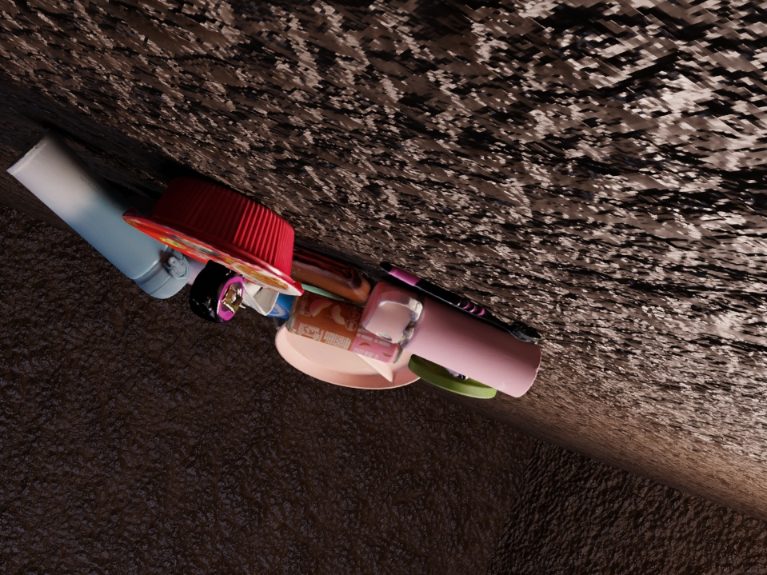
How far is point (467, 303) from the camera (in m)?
0.73
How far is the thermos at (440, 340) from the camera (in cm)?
81.6
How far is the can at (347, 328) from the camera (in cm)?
92.3
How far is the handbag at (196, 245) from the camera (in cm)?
93.9
